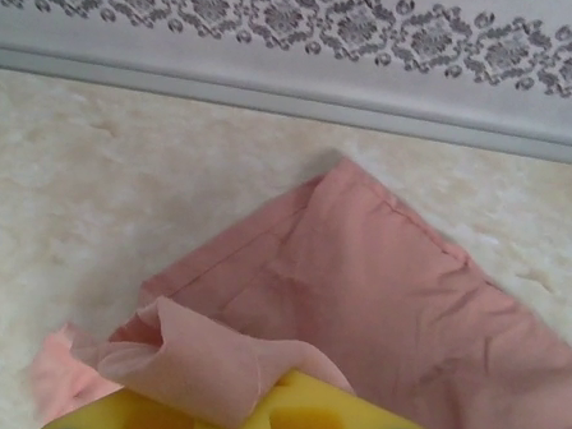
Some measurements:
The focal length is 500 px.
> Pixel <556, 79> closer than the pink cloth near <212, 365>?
no
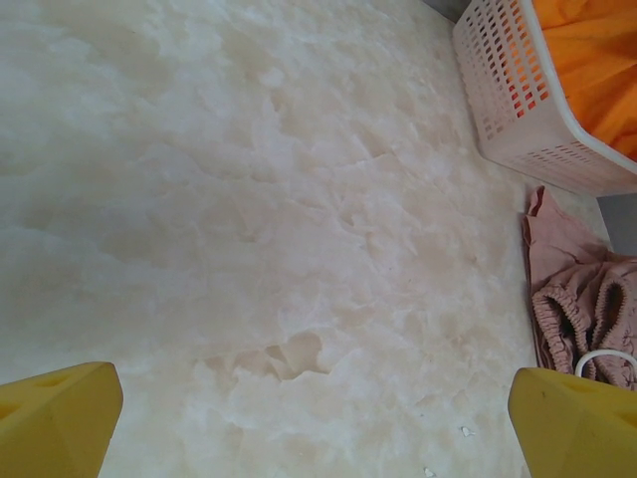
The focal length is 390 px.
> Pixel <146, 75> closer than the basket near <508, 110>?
yes
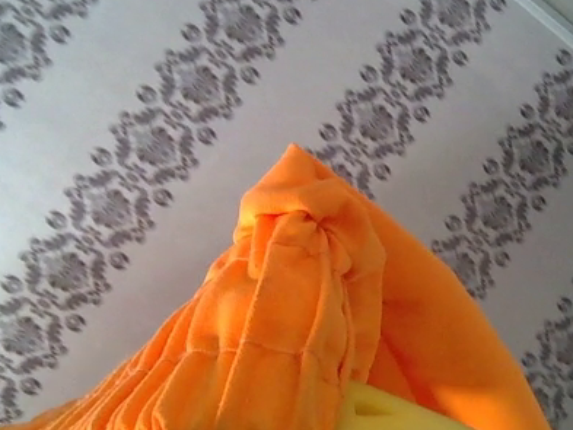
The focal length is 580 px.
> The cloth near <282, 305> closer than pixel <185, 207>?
yes
